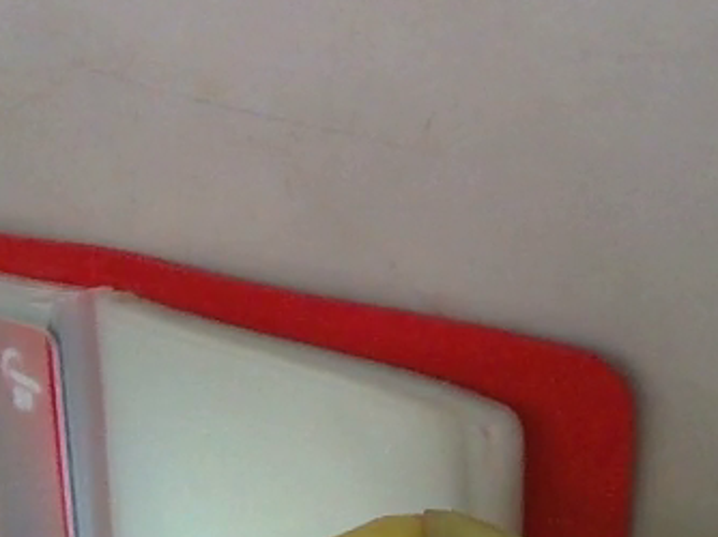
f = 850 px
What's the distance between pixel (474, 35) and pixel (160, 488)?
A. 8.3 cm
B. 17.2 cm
A.
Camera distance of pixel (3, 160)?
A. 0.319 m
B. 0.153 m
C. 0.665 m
B.
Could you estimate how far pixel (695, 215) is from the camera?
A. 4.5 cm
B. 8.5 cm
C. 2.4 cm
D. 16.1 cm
B.
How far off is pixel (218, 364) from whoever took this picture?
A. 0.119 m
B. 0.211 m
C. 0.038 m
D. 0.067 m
A.
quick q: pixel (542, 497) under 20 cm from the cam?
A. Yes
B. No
A.
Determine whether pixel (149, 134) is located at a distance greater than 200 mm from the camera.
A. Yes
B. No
B.
